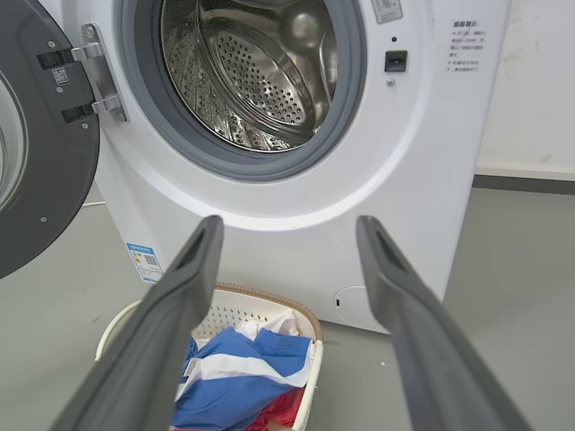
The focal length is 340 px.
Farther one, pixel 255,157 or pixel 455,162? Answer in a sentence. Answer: Pixel 255,157 is further.
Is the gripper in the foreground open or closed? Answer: Open
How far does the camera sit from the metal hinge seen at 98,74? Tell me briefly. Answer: Roughly 479 mm.
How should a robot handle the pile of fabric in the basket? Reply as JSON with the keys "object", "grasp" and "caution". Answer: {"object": "pile of fabric in the basket", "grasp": "pinch a raised fold from above and lift slowly", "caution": "avoid catching the basket rim or dropping loose pieces"}
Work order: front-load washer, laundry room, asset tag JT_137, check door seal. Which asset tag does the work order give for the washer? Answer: JT_137
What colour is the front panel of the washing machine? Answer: White
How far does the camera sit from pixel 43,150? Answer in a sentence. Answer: Pixel 43,150 sits about 450 mm away.
